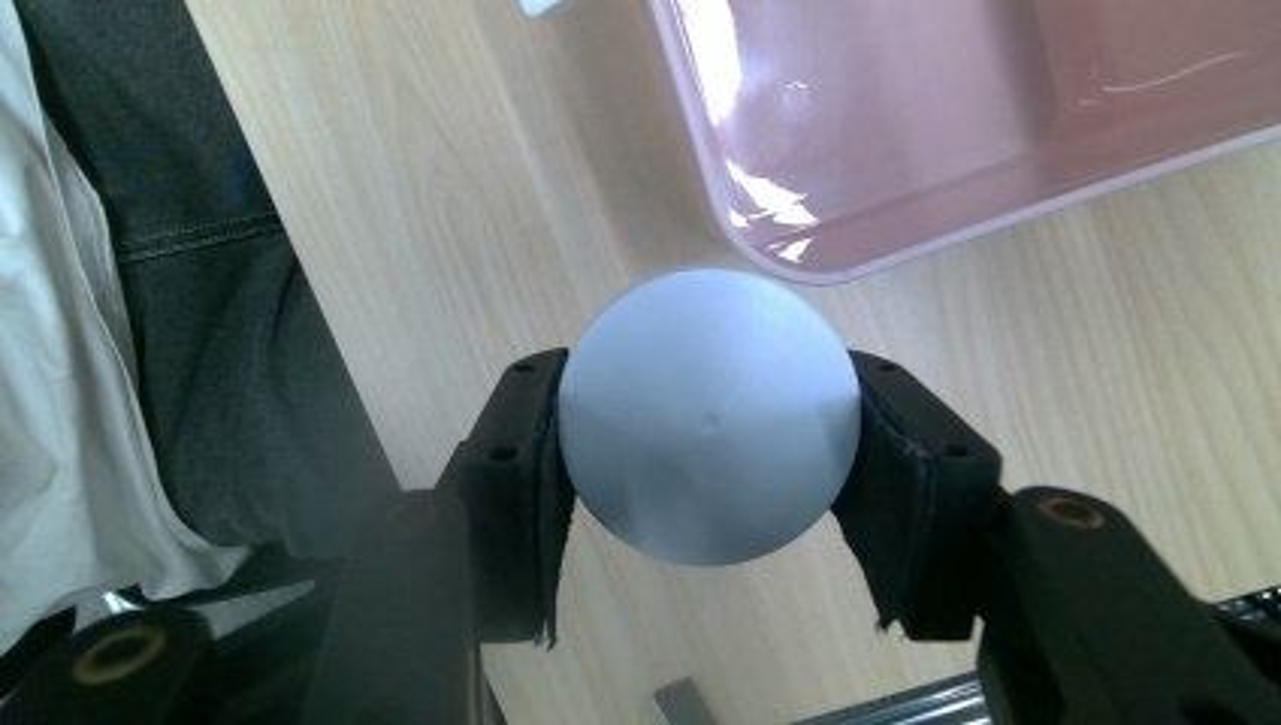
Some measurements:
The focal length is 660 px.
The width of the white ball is 1.6 inches.
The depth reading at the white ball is 3.4 inches.
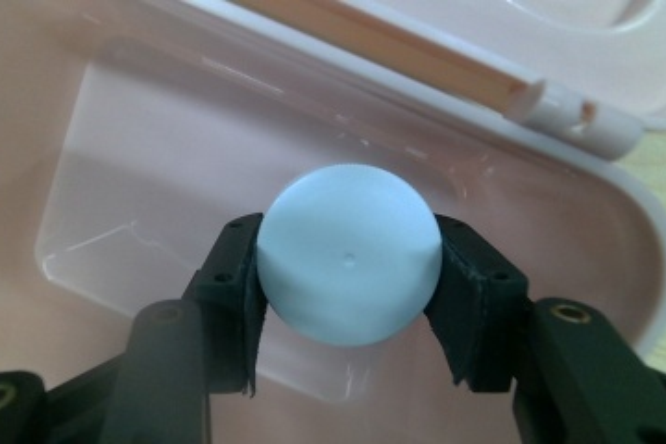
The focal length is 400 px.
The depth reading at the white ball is 3.4 inches.
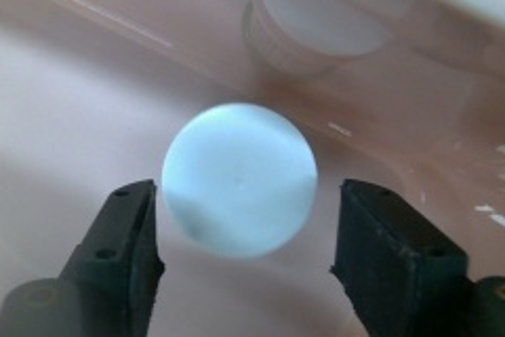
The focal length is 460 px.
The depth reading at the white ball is 4.6 inches.
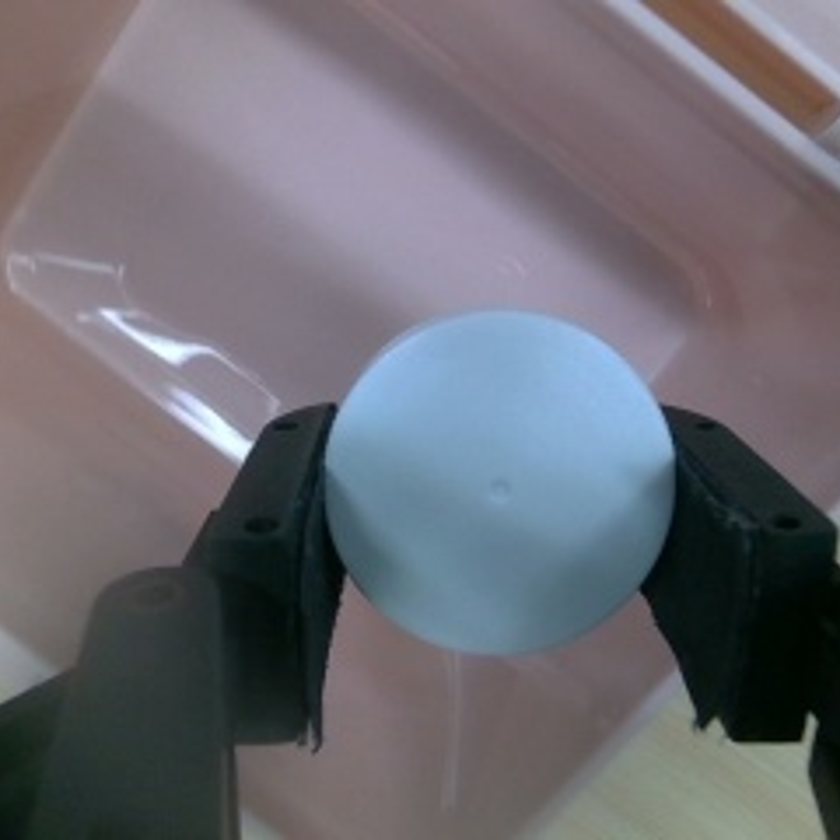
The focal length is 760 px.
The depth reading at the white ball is 3.4 inches.
